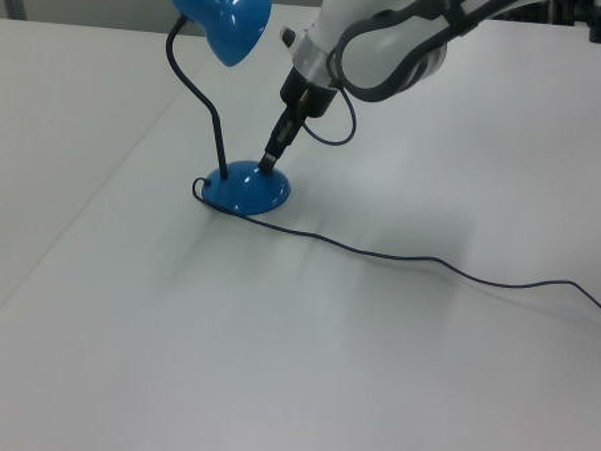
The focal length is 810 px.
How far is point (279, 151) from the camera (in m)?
1.19
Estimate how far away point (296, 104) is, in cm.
115.3
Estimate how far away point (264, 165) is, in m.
1.25
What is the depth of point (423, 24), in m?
0.94
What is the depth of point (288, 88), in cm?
115.6
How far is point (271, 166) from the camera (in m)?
1.25
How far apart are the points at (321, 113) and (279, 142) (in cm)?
7.5
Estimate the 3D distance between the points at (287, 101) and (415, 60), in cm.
24.2
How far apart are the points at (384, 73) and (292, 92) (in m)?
0.20
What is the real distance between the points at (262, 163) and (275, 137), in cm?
9.0
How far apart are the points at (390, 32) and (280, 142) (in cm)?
26.0
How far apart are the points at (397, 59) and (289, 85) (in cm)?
22.2
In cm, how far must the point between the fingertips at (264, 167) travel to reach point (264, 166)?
1.7
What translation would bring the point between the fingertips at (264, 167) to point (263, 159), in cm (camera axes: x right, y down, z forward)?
-0.3, -1.1, -1.5
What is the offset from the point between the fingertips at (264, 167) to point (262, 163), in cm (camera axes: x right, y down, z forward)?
-0.5, -0.5, -1.9
